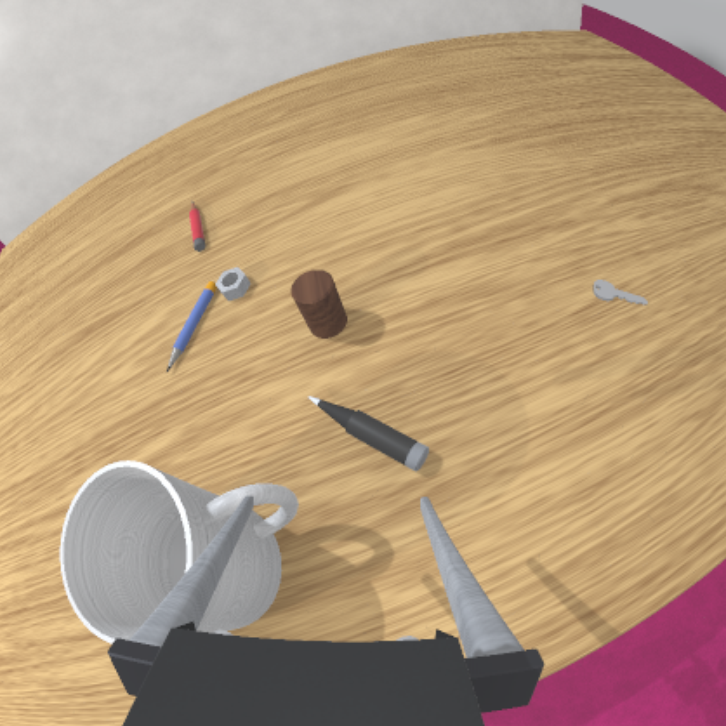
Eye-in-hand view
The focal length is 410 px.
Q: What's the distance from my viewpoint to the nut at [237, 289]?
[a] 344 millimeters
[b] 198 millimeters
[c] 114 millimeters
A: a
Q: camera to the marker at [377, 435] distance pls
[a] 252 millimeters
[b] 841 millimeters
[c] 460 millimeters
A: a
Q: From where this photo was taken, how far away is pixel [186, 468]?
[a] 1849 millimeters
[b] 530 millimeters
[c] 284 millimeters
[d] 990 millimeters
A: c
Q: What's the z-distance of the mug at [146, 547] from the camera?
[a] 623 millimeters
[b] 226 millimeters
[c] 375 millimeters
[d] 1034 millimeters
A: b
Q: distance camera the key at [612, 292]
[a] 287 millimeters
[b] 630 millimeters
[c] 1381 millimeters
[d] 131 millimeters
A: a
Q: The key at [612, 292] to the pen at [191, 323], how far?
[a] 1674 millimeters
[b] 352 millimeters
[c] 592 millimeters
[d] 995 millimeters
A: b
